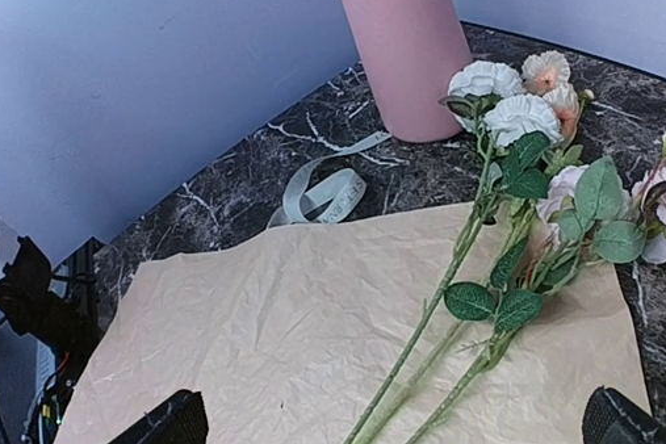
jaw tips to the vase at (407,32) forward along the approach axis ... 373 mm
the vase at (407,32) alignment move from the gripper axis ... Right by 11 mm, up by 50 mm
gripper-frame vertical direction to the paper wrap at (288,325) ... Down
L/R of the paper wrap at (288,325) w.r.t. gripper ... Left
